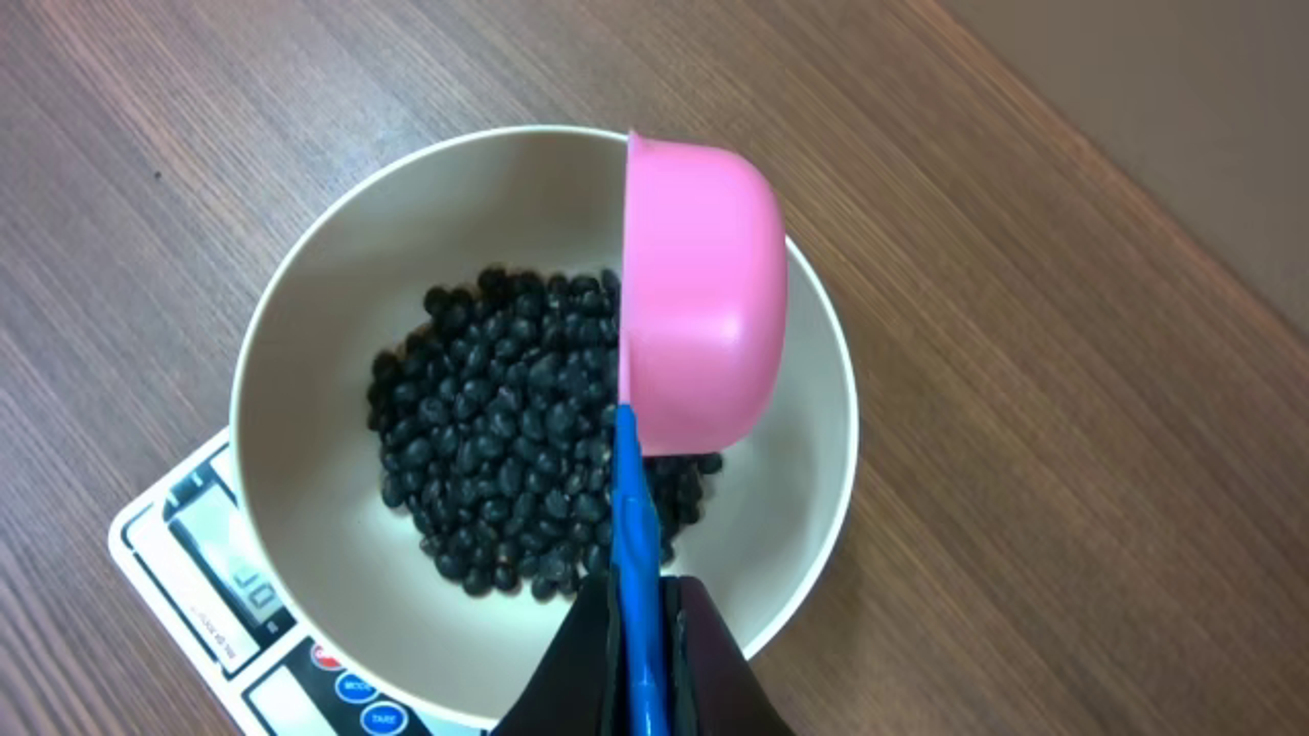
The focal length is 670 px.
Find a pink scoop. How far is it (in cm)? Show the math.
Pixel: (702, 217)
Opposite edges: (623, 293), (785, 299)
Size in the image = √((785 - 623)² + (299 - 293)²) = 162 px
True size ≈ 3.0 cm
Distance from the camera = focal length × true size / size in the image = 670 × 3.0 / 162 = 12.4 cm
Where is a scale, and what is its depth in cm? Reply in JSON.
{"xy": [289, 692], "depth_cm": 22.4}
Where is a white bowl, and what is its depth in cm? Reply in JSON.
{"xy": [506, 195], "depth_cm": 21.7}
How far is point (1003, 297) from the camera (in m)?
0.328
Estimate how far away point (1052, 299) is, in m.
0.331
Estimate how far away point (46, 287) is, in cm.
26.9
